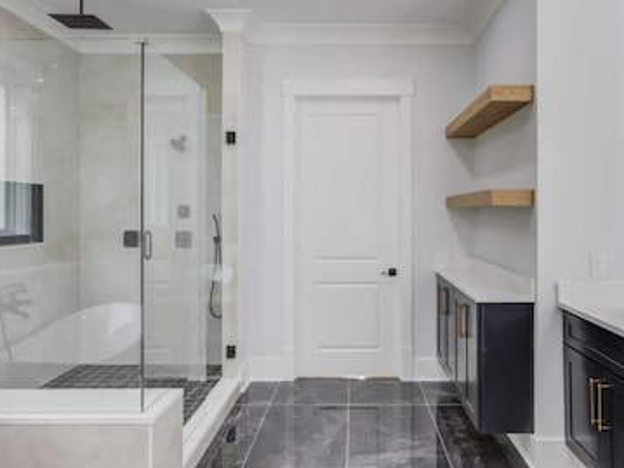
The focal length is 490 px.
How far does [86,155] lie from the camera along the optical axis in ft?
9.97

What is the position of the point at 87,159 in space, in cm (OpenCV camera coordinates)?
(-131, -46, 302)

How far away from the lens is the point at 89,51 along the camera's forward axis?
293 cm

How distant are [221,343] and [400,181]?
1821mm

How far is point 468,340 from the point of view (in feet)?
9.03

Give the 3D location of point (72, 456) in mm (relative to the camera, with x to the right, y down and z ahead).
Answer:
(-971, 907, 2191)

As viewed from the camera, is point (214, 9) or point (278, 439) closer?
point (278, 439)

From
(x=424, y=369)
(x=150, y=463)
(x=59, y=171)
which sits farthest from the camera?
(x=424, y=369)

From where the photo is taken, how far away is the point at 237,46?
3601mm

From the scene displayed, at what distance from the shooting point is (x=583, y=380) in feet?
7.23

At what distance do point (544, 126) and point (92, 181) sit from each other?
2.58m

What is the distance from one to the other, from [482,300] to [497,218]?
84cm

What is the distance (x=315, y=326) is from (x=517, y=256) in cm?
181

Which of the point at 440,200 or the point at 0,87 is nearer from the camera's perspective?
the point at 0,87

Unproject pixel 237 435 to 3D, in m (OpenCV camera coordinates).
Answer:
(-0.42, 1.19, 3.04)

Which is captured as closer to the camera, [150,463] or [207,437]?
[150,463]

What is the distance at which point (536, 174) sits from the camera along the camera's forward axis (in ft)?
7.92

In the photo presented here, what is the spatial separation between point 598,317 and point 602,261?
1.60ft

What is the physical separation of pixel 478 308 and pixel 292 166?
1930mm

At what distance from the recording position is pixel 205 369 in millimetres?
3628

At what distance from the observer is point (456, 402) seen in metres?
3.43

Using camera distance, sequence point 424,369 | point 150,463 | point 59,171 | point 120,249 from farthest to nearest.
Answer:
point 424,369 → point 59,171 → point 120,249 → point 150,463

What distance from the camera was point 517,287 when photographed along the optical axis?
2.71 m
